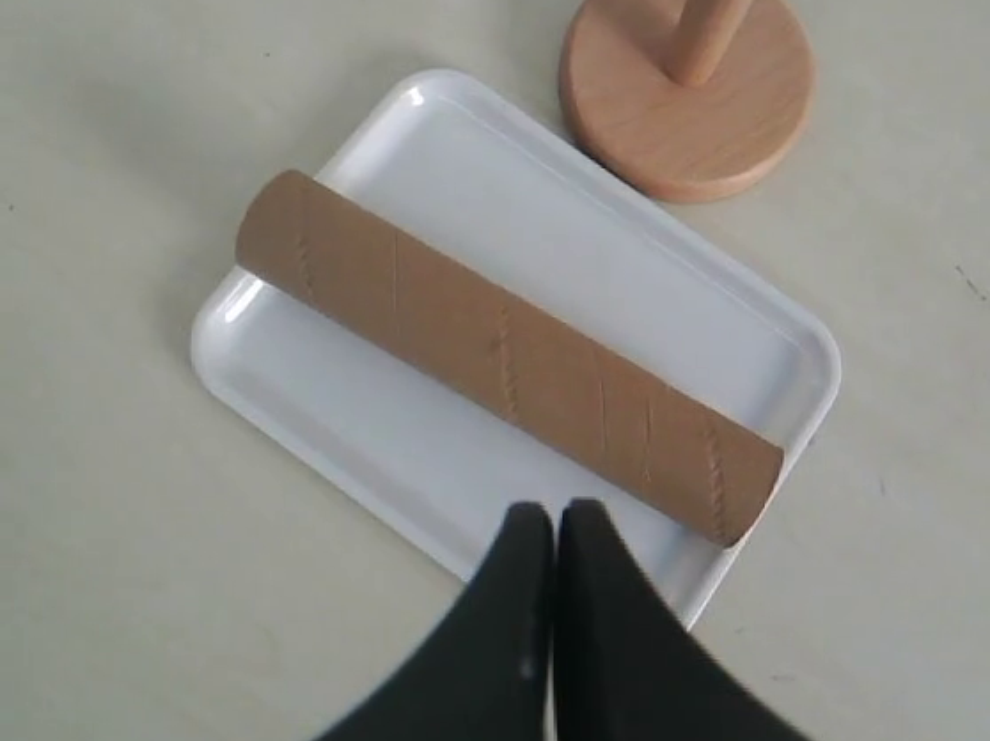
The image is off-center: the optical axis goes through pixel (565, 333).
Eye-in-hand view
xyz of the brown tube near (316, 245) relative to the camera, in m, axes x right, y down, z forward. -> (-0.104, -0.037, 0.367)
